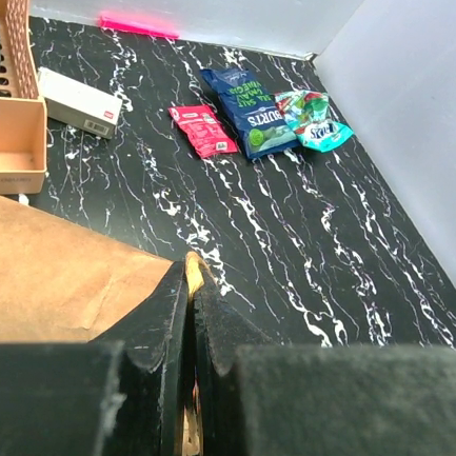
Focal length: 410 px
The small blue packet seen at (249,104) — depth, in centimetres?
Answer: ~72.6 centimetres
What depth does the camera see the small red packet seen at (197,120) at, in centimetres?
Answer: ~68.2 centimetres
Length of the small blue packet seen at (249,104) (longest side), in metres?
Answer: ~0.175 metres
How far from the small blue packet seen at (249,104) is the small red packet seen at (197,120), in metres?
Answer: ~0.108 metres
